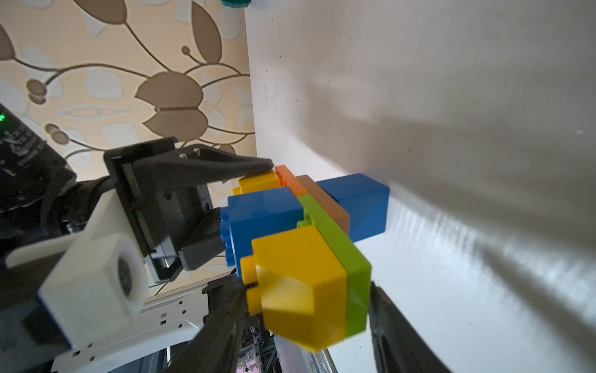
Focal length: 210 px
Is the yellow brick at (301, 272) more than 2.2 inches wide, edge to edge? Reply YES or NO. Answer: NO
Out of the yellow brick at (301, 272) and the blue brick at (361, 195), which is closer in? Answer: The yellow brick
